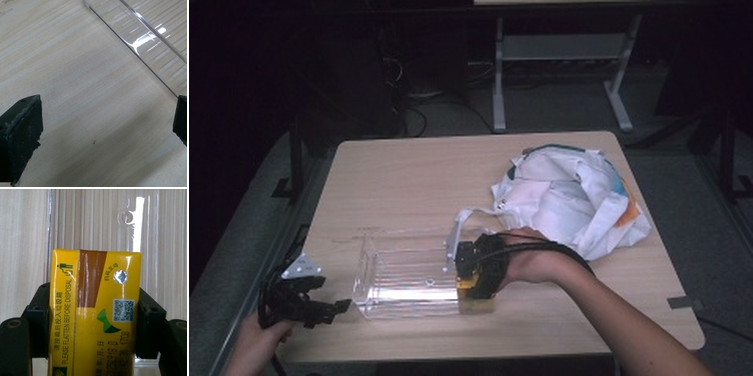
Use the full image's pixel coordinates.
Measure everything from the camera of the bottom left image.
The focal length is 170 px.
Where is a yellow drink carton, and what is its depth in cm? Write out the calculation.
Position in the image: (96, 314)
Opposite edges: (50, 312), (135, 315)
Size in pixels = √((135 − 50)² + (315 − 312)²) = 85 px
Actual size ≈ 3.9 cm
Depth = focal length × actual size ÷ size in pixels = 170 × 3.9 ÷ 85 = 7.8 cm
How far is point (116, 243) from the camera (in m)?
0.188
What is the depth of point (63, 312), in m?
0.076
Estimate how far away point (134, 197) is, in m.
0.188
